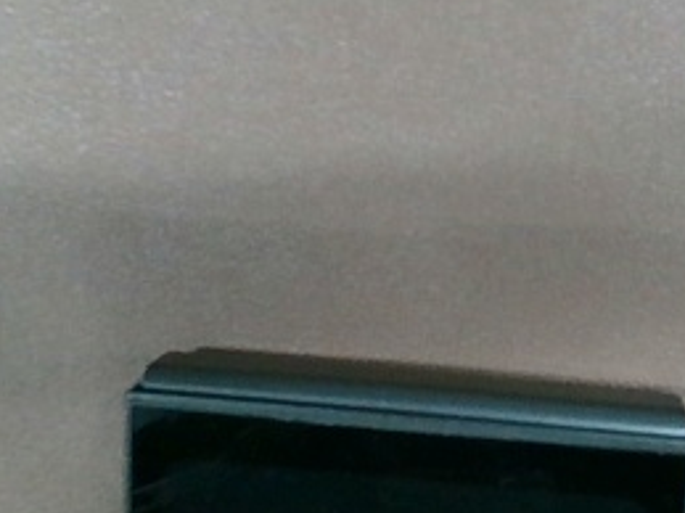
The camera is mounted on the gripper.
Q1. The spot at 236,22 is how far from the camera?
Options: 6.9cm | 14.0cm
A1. 14.0cm

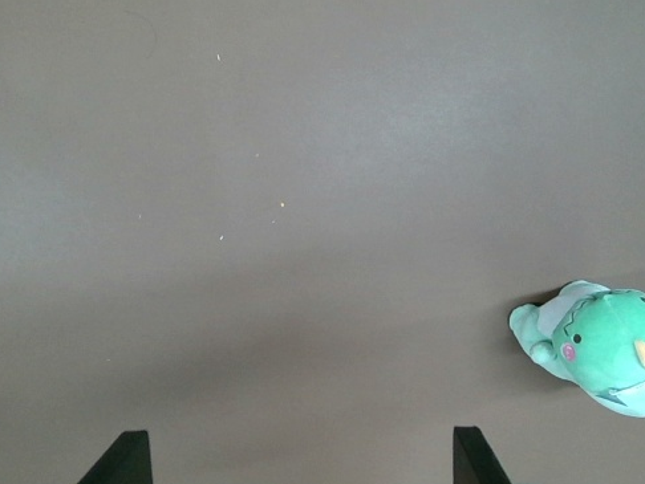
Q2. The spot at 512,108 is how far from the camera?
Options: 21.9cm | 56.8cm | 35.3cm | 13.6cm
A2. 56.8cm

